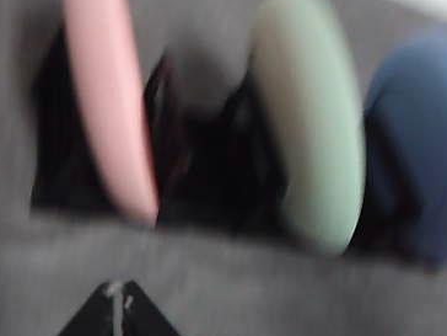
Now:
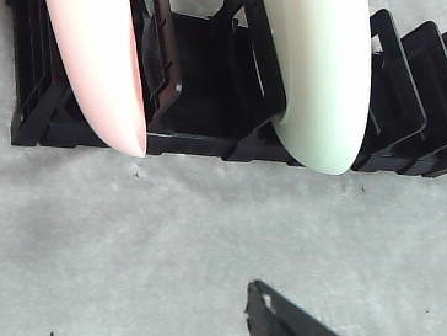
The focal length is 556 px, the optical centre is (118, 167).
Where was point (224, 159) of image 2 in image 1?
[229, 240]
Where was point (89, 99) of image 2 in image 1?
[106, 155]
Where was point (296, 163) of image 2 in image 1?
[298, 245]
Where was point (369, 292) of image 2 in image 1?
out of view
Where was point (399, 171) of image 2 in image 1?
[400, 264]
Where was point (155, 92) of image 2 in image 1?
[165, 173]
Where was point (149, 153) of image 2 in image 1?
[158, 225]
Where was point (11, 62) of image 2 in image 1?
[33, 143]
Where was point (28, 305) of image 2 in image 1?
out of view
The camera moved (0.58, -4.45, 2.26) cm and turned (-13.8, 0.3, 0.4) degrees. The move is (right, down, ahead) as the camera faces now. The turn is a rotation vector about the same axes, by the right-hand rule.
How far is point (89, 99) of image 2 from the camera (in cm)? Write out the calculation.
In image 1: (106, 155)
Lens distortion: small
Without the rotation = (106, 155) rotated by (13.8, -0.3, -0.4) degrees = (102, 18)
Parallax in y = 18 - 99 = -81 px
Pixels from centre = 18 - 167 = -149 px
Depth = (focal length × move down - pixels from centre × move ahead) / parallax = (556 × (-4.45) - (-149) × 2.26) / (-81) = (-2474.2 - (-336.74)) / (-81) = -2137.46 / (-81) = 26.4 cm
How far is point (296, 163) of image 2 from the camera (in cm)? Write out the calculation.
In image 1: (298, 245)
Lens distortion: small
Without the rotation = (298, 245) rotated by (13.8, -0.3, -0.4) degrees = (294, 109)
Parallax in y = 109 - 163 = -54 px
Pixels from centre = 109 - 167 = -58 px
Depth = (focal length × move down - pixels from centre × move ahead) / parallax = (556 × (-4.45) - (-58) × 2.26) / (-54) = (-2474.2 - (-131.08)) / (-54) = -2343.12 / (-54) = 43.4 cm
